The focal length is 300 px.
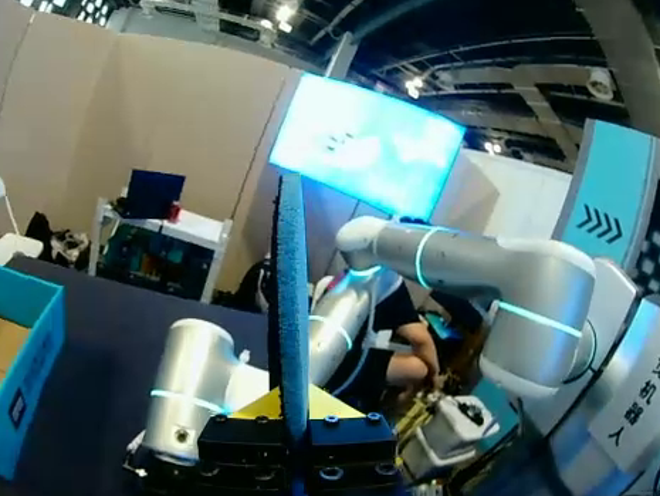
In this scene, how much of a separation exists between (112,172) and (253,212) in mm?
1142

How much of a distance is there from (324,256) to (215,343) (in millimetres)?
1892

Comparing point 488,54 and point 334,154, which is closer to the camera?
point 334,154

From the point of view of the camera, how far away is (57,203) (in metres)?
1.623

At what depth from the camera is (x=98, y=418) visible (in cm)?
34.3

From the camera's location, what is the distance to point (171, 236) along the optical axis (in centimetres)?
148.9

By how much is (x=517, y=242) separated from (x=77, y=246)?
2.351 m

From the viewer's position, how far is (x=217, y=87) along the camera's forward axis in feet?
5.738

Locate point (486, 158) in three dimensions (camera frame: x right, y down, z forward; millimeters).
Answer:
(1769, -1021, 2956)

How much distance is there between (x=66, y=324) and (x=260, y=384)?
21.05 inches

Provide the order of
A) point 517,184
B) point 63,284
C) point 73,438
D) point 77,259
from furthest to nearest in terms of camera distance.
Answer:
point 517,184 > point 77,259 > point 63,284 > point 73,438

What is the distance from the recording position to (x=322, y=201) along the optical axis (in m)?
2.104

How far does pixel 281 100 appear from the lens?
187.0cm

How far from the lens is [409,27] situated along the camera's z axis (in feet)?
15.423

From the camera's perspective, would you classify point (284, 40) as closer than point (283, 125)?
No

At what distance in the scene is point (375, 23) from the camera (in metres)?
4.543

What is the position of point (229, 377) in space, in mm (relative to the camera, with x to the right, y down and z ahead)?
(-127, 166, 345)

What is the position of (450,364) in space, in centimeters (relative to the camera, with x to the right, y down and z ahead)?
(108.4, 99.3, 235.1)

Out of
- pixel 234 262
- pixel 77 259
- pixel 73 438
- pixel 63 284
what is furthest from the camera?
pixel 234 262

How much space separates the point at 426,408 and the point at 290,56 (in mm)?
7153

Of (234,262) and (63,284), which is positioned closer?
(63,284)

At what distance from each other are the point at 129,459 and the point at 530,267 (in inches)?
20.91

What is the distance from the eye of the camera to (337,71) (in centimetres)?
512.4
